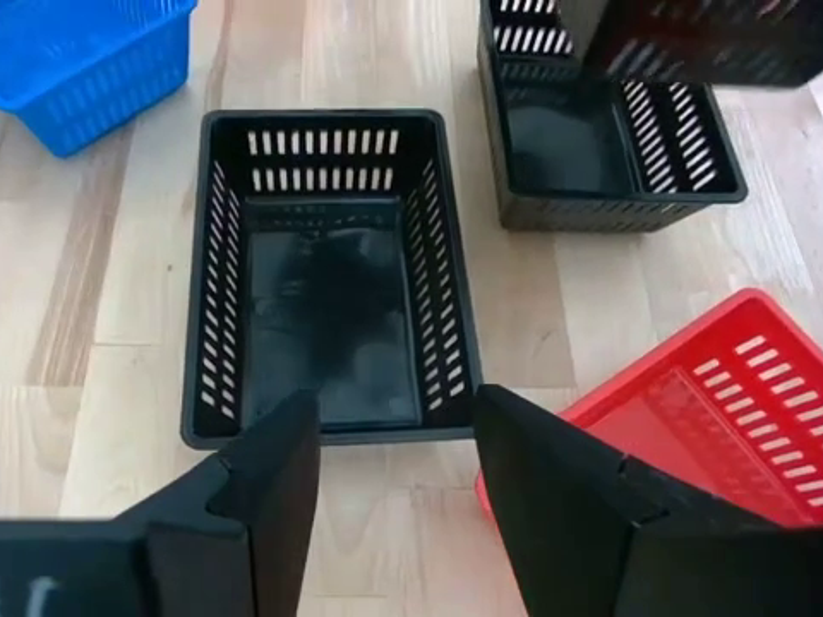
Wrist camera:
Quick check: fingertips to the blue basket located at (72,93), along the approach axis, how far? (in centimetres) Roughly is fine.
19 cm
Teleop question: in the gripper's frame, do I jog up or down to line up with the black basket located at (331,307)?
down
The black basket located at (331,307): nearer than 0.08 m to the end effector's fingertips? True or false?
false
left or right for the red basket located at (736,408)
right
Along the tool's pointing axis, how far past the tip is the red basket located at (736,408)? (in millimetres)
125 mm
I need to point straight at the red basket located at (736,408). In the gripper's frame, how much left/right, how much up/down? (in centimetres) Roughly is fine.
right 17 cm, then down 7 cm
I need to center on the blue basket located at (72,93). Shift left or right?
left
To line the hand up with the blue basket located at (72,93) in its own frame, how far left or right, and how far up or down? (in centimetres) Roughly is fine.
left 14 cm, then up 6 cm
